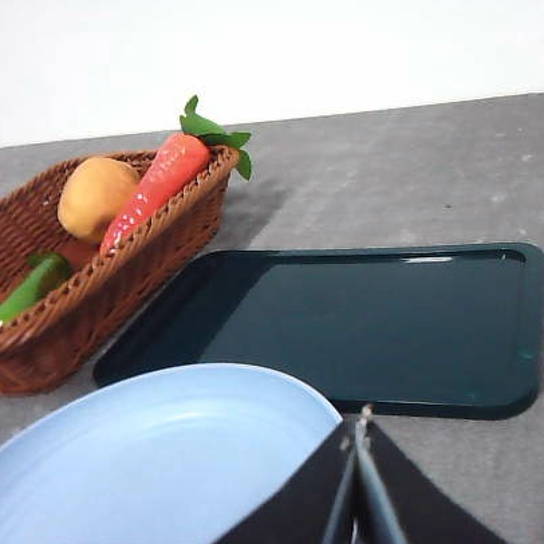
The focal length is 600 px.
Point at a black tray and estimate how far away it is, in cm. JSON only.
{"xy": [416, 331], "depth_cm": 35.5}
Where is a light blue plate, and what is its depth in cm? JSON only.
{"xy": [153, 462], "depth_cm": 29.7}
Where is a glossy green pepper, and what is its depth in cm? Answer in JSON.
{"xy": [52, 268], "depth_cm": 43.7}
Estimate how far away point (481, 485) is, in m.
0.261
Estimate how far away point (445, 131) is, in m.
0.640
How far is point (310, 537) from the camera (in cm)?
8.2
